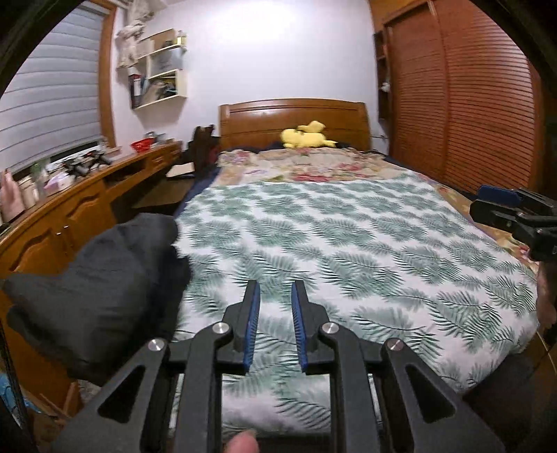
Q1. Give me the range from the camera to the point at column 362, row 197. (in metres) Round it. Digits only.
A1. 0.88

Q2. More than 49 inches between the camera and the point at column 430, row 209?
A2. No.

